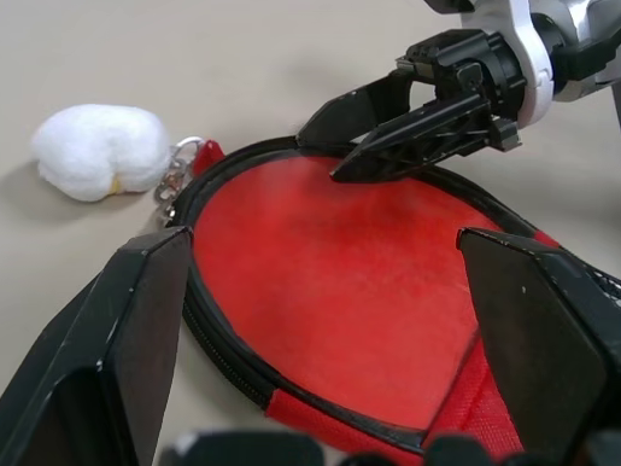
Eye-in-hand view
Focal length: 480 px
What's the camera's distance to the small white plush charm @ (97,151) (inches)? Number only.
8.6
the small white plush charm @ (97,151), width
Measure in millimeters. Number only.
60
